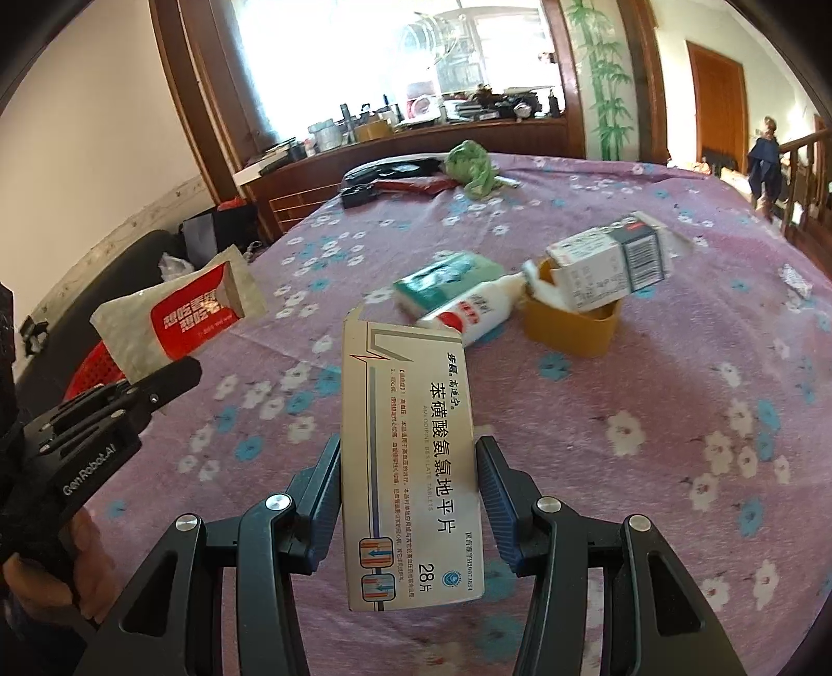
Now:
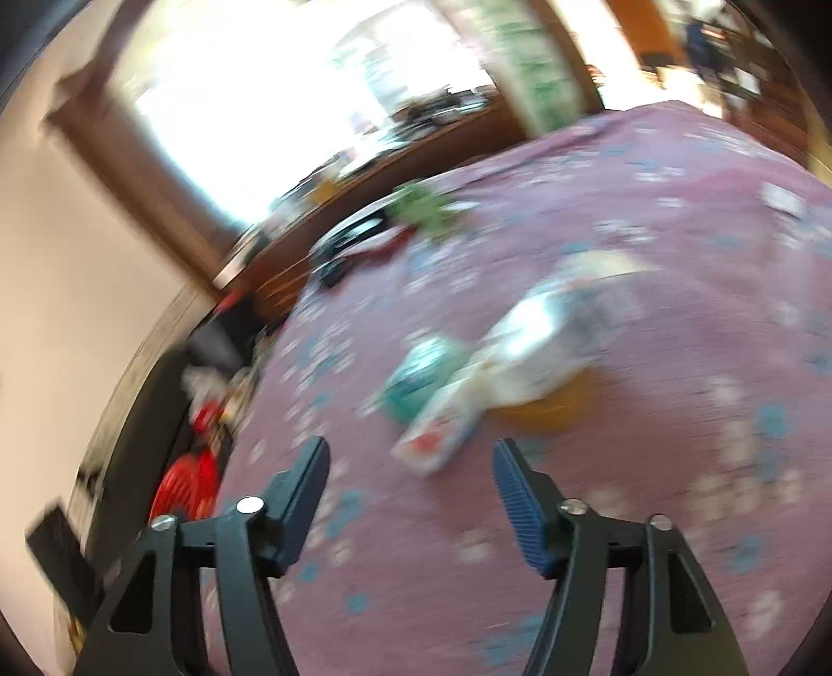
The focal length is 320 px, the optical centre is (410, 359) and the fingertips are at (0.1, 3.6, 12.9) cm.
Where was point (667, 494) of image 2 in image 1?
[681, 437]
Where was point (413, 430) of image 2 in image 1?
[436, 310]
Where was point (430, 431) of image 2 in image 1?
[458, 312]
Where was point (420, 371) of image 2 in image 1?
[447, 270]
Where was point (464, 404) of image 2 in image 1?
[496, 297]
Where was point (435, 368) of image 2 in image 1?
[463, 273]
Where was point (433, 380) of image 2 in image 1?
[461, 280]
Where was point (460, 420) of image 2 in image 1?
[489, 311]
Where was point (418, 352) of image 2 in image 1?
[446, 258]
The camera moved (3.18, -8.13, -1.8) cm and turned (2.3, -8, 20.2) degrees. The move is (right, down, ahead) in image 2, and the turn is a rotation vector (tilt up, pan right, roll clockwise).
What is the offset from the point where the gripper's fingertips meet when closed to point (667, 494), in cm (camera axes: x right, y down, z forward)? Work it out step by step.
Same point in image 1: (681, 437)
Lens distortion: too large to triangulate
Depth by eye ≈ 11.6 cm
Right of the camera ≈ 13.6 cm
Down from the camera ≈ 7.2 cm
Offset = (right, down, depth) - fingertips = (13.6, 7.2, 11.6) - (0.1, 3.6, 12.9) = (13.5, 3.6, -1.3) cm
Would the fingertips close on that exact spot? no
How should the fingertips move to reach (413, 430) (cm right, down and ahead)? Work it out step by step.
Same point in image 1: (436, 310)
Lens distortion: small
Corrected for the turn = (436, 310) rotated by (-2.3, 8, -20.2) degrees = (464, 308)
Parallax in y = 308 - 430 = -122 px
Pixels from centre = 308 - 359 = -51 px
Depth = (focal length * move down - pixels from centre * move ahead) / parallax = (320 * (-8.13) - (-51) * (-1.8)) / (-122) = (-2601.6 - 91.8) / (-122) = -2693.4 / (-122) = 22.1 cm
Right of the camera = (x - centre x) * depth / focal length = (413 - 410) * 22.1 / 320 = 0.2 cm
Down from the camera = (y - centre y) * depth / focal length = (430 - 359) * 22.1 / 320 = 4.9 cm
Offset = (right, down, depth) - fingertips = (0.2, 4.9, 22.1) - (0.1, 3.6, 12.9) = (0.1, 1.3, 9.2) cm
Would the fingertips close on that exact spot? no
